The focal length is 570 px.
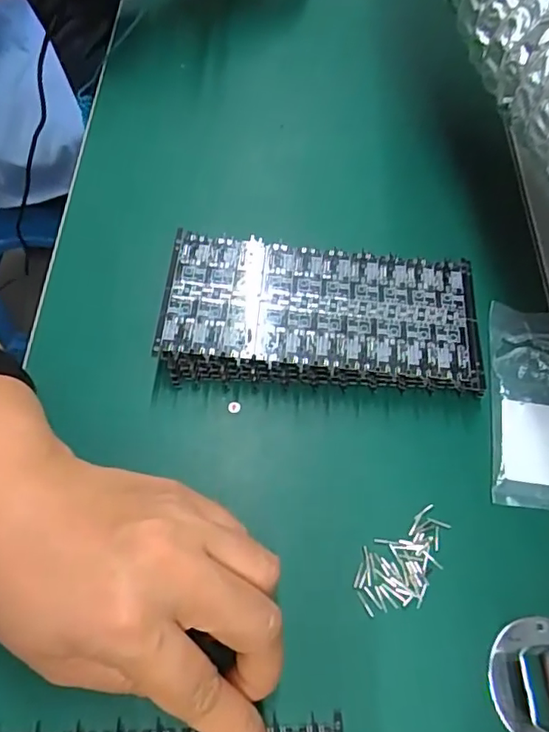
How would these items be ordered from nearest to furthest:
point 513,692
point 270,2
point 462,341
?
1. point 513,692
2. point 462,341
3. point 270,2

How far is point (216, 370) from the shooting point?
299mm

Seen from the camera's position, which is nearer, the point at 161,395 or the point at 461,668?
the point at 461,668

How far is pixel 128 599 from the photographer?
196 millimetres

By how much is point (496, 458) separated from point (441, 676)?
10.6 centimetres

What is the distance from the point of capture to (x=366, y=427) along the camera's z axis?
0.301 metres

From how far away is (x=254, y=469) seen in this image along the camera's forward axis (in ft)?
0.938

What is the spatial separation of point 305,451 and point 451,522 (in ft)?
0.257

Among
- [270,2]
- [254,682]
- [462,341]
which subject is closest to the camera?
[254,682]

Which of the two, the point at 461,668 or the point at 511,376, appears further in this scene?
the point at 511,376

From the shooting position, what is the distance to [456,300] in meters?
0.310

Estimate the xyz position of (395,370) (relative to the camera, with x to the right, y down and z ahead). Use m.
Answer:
(0.062, 0.002, 0.290)

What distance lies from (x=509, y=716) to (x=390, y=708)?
0.166 feet

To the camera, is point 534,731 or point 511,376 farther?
point 511,376

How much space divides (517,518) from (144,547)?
181 millimetres

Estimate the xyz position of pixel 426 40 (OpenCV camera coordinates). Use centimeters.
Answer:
(12.8, -27.4, 47.7)

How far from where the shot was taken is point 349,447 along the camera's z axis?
29.3 cm

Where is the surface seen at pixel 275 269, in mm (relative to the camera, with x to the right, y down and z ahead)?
(1, -53, 312)

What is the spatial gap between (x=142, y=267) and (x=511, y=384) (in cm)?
45.5

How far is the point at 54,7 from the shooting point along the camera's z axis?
606mm

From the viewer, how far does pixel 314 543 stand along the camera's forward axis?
0.884 feet

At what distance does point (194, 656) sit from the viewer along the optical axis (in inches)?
8.15

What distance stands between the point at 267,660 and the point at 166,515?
66mm
